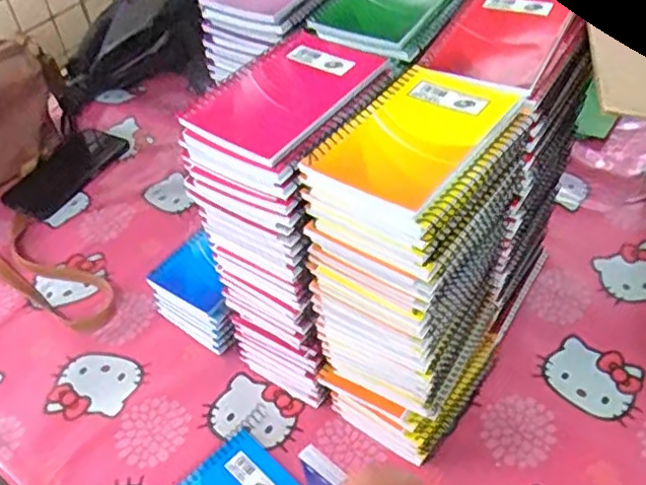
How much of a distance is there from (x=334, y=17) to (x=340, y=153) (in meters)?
0.17

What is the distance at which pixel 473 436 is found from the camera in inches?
22.33

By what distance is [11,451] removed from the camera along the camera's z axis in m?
0.59

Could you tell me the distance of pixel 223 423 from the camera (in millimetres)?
595

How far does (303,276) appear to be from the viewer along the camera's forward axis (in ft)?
1.56

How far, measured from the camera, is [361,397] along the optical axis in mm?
550

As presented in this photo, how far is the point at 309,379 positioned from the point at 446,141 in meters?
0.27

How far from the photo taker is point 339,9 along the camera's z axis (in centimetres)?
53.1

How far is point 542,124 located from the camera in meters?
0.46

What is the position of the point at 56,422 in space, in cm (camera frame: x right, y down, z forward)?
(-24.5, 16.5, 60.5)

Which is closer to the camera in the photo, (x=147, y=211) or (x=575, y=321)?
(x=575, y=321)

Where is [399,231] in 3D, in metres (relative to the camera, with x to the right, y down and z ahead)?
(0.043, -0.006, 0.371)

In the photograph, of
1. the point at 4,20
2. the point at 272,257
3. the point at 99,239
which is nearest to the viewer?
the point at 272,257

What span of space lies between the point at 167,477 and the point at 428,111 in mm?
371

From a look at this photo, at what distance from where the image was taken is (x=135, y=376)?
0.64 metres

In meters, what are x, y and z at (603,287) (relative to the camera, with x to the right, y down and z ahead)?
(0.285, 0.046, 0.668)

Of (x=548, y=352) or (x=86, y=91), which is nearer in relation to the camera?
(x=548, y=352)

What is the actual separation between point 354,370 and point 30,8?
767mm

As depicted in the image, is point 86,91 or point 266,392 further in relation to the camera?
point 86,91

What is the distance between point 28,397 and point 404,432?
356mm

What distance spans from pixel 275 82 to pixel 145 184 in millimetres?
427

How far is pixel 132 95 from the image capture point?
3.212ft

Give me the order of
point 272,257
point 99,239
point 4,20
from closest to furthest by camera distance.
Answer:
point 272,257 < point 99,239 < point 4,20
